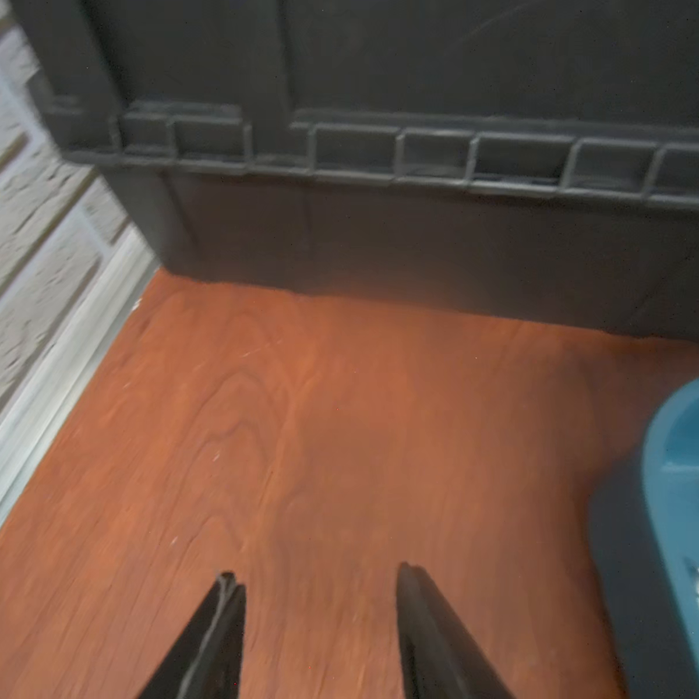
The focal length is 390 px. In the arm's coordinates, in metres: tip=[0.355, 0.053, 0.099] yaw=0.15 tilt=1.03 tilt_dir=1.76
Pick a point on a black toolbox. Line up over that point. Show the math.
Black toolbox: at (500, 182)
Where the gripper would land: (340, 596)
Gap right in the image ≈ 0.065 m
Gap up in the image ≈ 0.118 m
Image right, in the arm's axes = (cos(yaw), sin(yaw)) = (cos(0.15), sin(0.15)) = (0.989, 0.149)
Image up, in the arm's axes = (-sin(yaw), cos(yaw)) = (-0.149, 0.989)
Move = gap right * image right + gap up * image up = 0.065 * (0.989, 0.149) + 0.118 * (-0.149, 0.989) = (0.047, 0.126) m
Goal = tip + move = (0.355, 0.053) + (0.047, 0.126) = (0.402, 0.179) m
Distance to move = sqrt(0.047^2 + 0.126^2) = 0.134 m
Lined up to begin with (within 0.02 m)? 0.134 >= 0.02, so no
